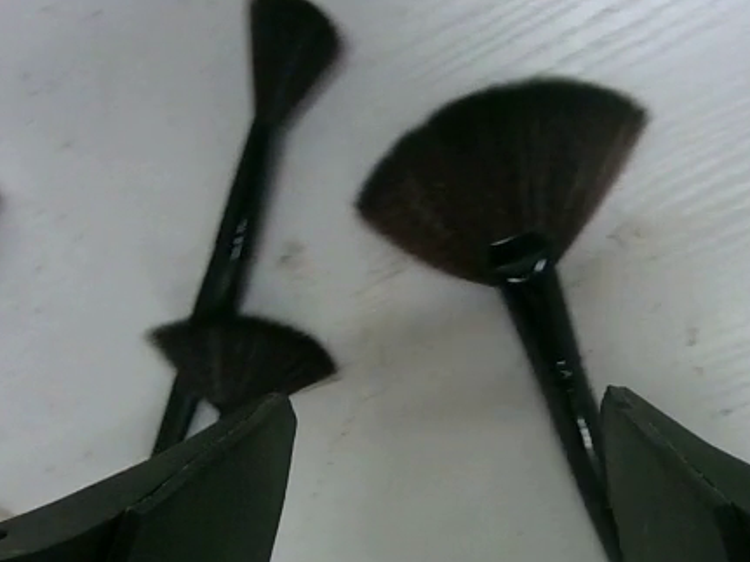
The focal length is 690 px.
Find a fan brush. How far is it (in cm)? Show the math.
Location: (241, 359)
Edge pixels: (177, 374), (307, 335)
Size in the image = sqrt((307 - 177)**2 + (374 - 335)**2) = 136 px
Physical size ~ 4.3 cm
Depth = focal length * physical size / size in the image = 690 * 4.3 / 136 = 21.8 cm
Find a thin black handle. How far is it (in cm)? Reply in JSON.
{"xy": [522, 260], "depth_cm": 18.4}
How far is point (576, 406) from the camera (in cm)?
19.4
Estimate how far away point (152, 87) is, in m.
0.199
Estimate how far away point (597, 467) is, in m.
0.197
